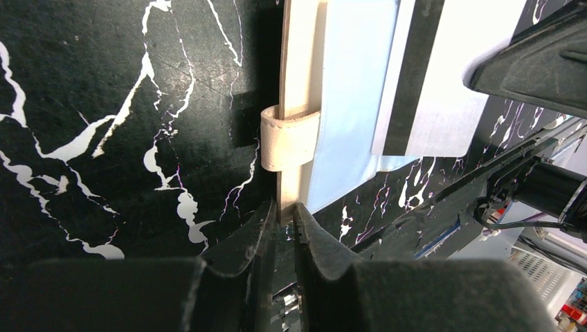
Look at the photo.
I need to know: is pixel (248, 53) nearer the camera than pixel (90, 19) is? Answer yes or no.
No
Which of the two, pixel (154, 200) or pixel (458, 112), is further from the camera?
Pixel (458, 112)
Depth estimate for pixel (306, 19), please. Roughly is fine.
4 in
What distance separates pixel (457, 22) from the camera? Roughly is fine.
5 in
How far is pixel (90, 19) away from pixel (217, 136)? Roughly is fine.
2 in
